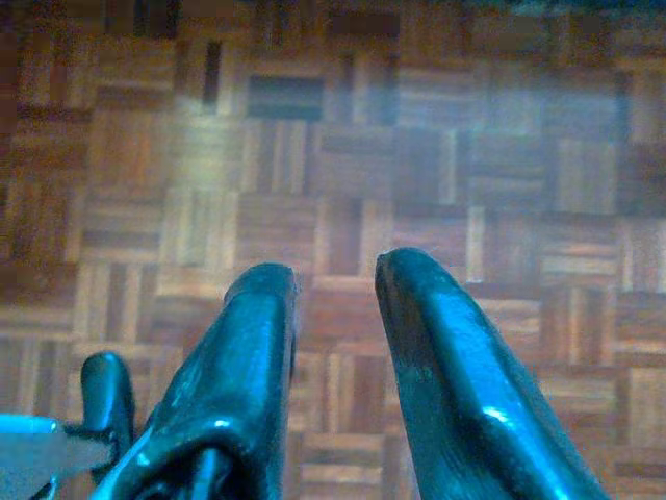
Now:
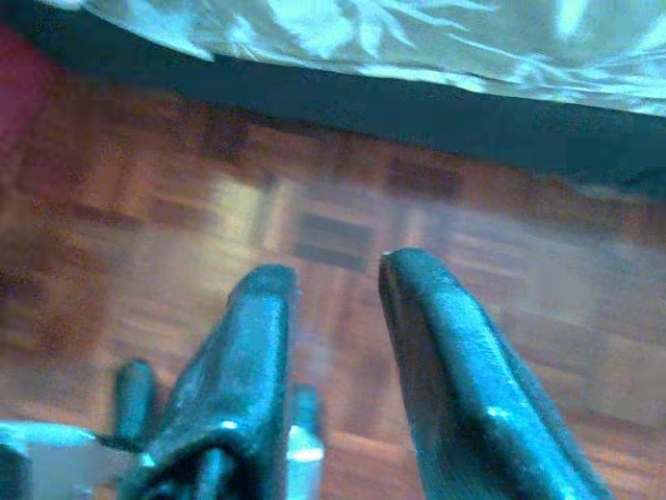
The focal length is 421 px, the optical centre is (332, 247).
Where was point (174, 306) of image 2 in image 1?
[140, 195]
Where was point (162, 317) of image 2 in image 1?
[130, 207]
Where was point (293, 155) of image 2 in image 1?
[230, 21]
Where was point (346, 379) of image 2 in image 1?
[326, 231]
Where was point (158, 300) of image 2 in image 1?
[123, 192]
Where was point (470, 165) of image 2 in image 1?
[411, 0]
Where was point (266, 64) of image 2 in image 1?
out of view
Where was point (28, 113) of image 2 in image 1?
out of view
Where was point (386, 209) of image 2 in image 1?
[334, 58]
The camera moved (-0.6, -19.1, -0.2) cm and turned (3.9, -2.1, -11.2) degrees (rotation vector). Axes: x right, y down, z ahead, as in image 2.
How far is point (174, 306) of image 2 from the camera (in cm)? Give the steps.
Match in image 1: (140, 195)
Lens distortion: small
With the camera's turn undone = (140, 195) rotated by (-3.9, 2.1, 11.2) degrees = (170, 190)
Parallax in y = 190 − 306 = -116 px
Pixels from centre = 190 − 247 = -57 px
Depth = (focal length × move down − pixels from centre × move ahead) / parallax = (421 × (-19.1) − (-57) × (-0.2)) / (-116) = (-8041.1 − 11.4) / (-116) = -8052.5 / (-116) = 69.4 cm
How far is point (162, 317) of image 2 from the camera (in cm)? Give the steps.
Match in image 1: (130, 207)
Lens distortion: small
With the camera's turn undone = (130, 207) rotated by (-3.9, 2.1, 11.2) degrees = (158, 200)
Parallax in y = 200 − 317 = -117 px
Pixels from centre = 200 − 247 = -47 px
Depth = (focal length × move down − pixels from centre × move ahead) / parallax = (421 × (-19.1) − (-47) × (-0.2)) / (-117) = (-8041.1 − 9.4) / (-117) = -8050.5 / (-117) = 68.8 cm
